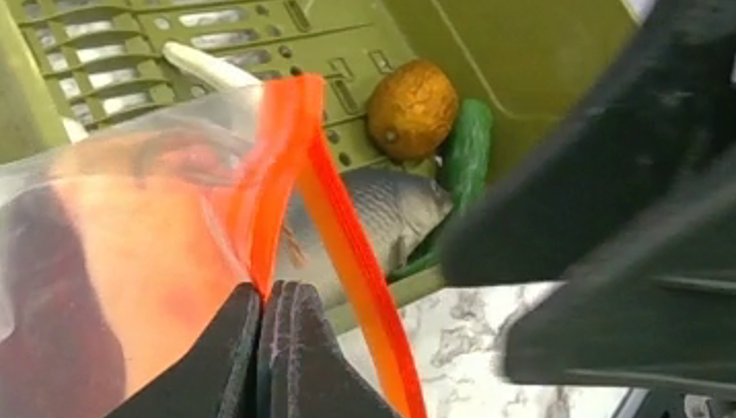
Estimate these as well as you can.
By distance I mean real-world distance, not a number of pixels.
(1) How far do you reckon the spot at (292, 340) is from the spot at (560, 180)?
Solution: around 12.3cm
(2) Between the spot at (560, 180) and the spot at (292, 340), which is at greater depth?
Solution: the spot at (560, 180)
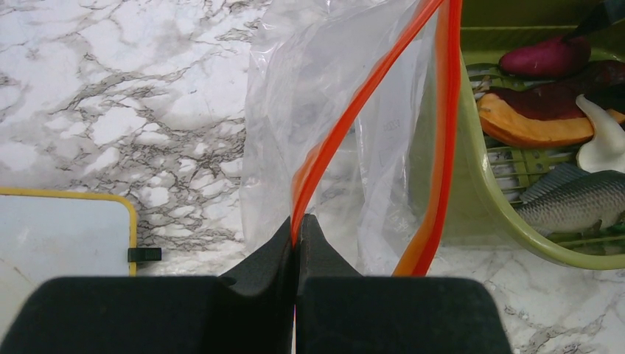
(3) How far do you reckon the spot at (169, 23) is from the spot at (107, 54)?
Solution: around 8.4cm
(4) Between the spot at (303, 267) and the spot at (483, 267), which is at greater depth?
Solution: the spot at (483, 267)
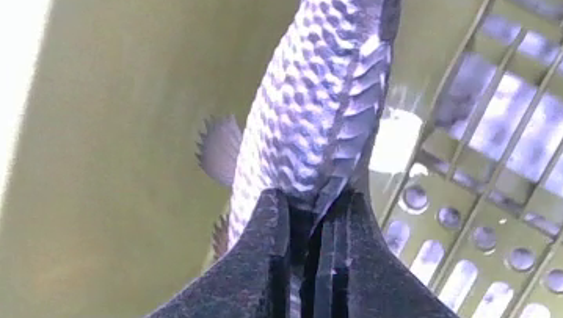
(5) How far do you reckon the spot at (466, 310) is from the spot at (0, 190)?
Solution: around 18.6cm
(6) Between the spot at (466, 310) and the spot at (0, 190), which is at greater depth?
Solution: the spot at (466, 310)
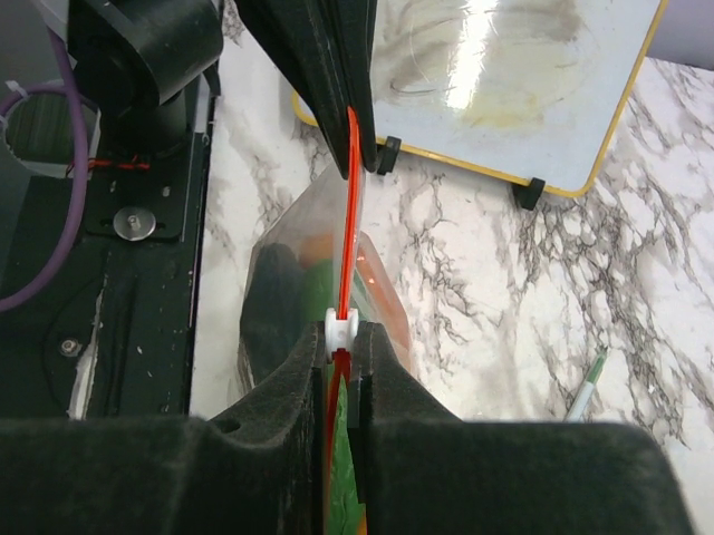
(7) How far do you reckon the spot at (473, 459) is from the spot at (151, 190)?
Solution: around 39.9cm
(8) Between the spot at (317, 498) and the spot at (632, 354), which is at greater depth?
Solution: the spot at (632, 354)
